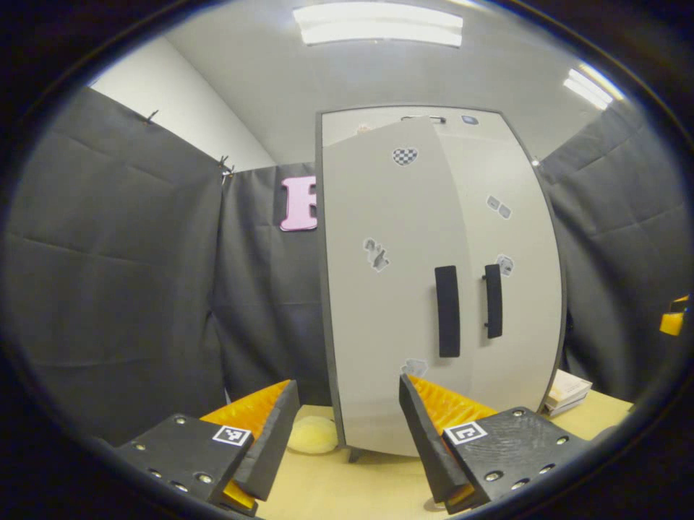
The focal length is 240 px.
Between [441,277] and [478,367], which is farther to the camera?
[478,367]

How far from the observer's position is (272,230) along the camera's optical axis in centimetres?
112.1

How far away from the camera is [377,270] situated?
39.1 cm

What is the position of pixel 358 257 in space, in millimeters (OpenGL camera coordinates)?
(21, 5, -415)

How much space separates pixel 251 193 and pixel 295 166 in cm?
31.2

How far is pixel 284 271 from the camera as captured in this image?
1064 mm

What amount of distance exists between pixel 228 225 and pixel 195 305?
510 mm

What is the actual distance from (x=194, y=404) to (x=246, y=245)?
0.905 metres

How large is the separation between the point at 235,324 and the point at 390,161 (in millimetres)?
1025

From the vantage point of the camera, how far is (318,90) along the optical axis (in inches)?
72.89

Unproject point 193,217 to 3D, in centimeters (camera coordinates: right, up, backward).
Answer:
(-74.2, 23.9, -92.4)

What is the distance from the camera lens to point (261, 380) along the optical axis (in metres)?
0.937

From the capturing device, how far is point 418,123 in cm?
35.4

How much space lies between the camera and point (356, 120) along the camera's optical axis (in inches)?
21.35

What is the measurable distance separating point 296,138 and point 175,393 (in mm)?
3246

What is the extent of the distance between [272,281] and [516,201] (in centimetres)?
101.8

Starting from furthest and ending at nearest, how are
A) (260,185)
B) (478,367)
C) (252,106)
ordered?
(252,106) → (260,185) → (478,367)

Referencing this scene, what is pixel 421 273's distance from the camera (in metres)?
0.348

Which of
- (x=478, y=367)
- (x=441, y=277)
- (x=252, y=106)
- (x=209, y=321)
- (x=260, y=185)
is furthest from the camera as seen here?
(x=252, y=106)

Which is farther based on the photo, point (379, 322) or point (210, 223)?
point (210, 223)

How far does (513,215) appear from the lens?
1.377 ft

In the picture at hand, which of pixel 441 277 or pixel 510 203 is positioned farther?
pixel 510 203

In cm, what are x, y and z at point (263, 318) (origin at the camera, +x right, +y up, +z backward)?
(-39.2, -31.3, -100.4)
